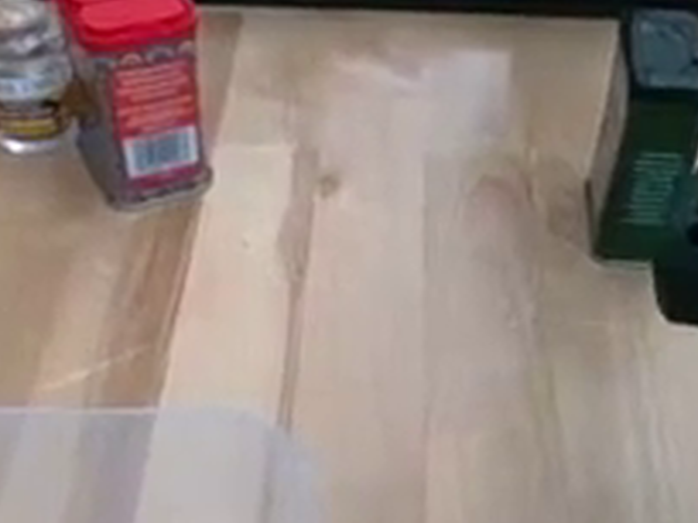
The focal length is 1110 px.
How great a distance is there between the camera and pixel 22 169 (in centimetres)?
49.5

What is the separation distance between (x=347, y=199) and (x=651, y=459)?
0.581 feet

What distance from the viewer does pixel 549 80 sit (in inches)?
21.84

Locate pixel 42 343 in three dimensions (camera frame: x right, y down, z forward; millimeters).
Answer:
(-114, 31, 413)

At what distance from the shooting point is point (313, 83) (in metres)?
0.552

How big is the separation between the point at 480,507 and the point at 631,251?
0.142 metres

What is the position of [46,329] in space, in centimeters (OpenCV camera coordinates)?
(-11.4, 2.6, 41.8)

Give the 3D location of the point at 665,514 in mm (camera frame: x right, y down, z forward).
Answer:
(104, 83, 354)

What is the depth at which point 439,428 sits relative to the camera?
15.04 inches

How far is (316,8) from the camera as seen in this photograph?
0.607m

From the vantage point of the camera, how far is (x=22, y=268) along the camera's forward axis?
17.52 inches

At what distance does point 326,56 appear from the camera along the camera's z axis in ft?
1.875

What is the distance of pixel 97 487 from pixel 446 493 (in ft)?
0.378

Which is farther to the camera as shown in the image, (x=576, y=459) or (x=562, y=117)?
(x=562, y=117)

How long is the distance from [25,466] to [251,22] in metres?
0.303

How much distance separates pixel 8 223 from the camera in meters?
0.466

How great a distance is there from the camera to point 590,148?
20.14 inches

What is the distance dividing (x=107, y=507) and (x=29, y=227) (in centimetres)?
15.3

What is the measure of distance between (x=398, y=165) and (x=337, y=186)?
0.105 ft
